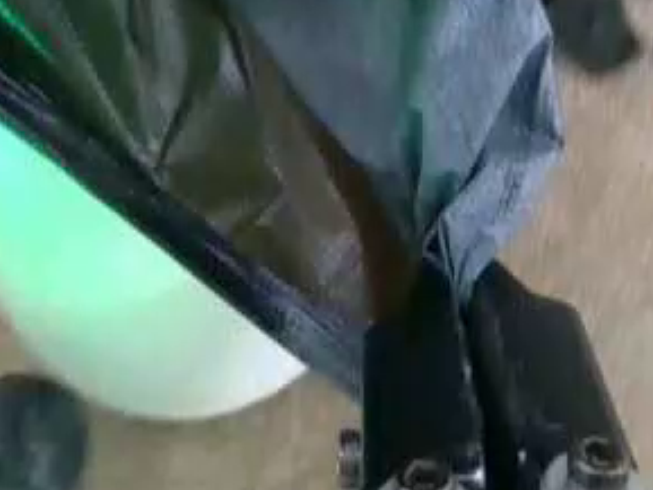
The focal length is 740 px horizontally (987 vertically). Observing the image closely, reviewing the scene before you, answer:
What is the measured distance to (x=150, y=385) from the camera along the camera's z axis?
32.1 cm

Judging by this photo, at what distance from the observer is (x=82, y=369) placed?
326mm

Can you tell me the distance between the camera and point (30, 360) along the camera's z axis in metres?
0.365

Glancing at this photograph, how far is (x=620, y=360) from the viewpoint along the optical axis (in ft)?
1.189

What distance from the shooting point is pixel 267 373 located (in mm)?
337

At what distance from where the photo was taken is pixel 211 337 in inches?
11.63
